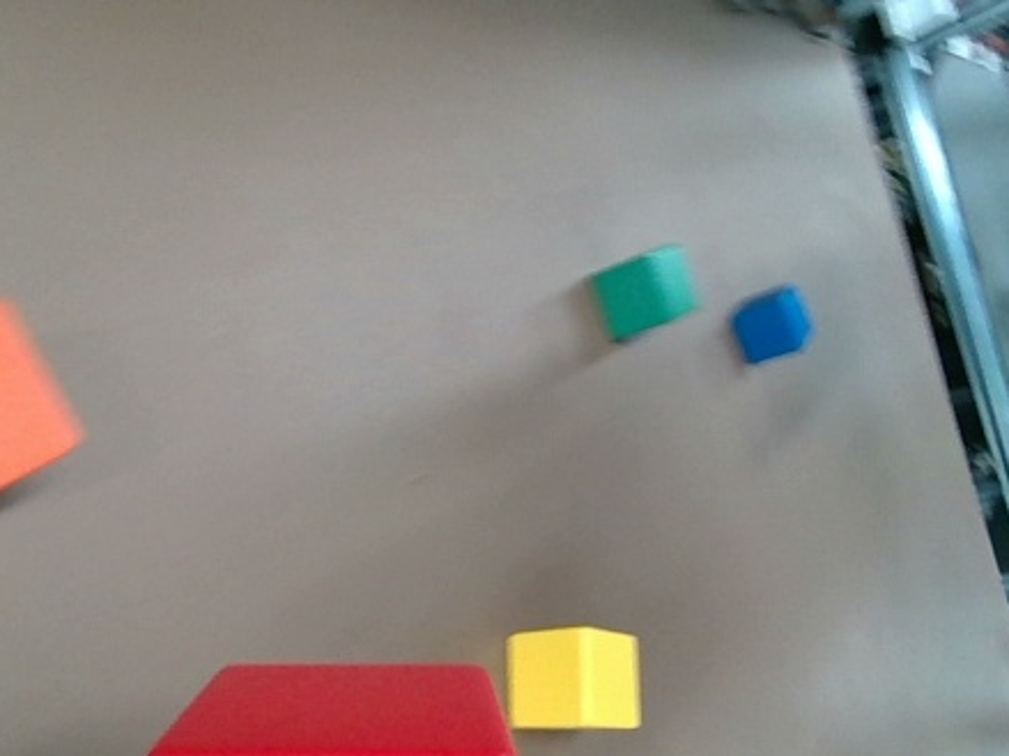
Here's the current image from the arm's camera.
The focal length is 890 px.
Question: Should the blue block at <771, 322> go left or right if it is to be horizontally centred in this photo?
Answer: left

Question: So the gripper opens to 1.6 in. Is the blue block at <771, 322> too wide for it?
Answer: yes

